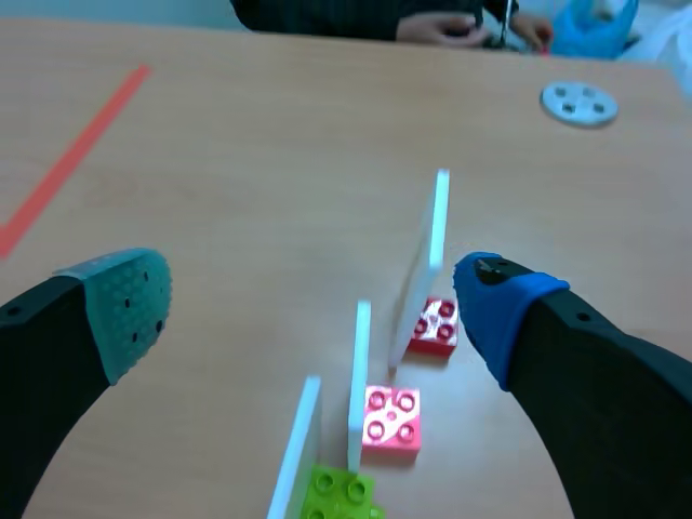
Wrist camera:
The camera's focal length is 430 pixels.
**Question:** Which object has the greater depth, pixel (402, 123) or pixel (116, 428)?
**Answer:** pixel (402, 123)

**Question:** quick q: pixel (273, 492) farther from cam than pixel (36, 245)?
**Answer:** no

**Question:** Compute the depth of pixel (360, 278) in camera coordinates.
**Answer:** 12.1 inches

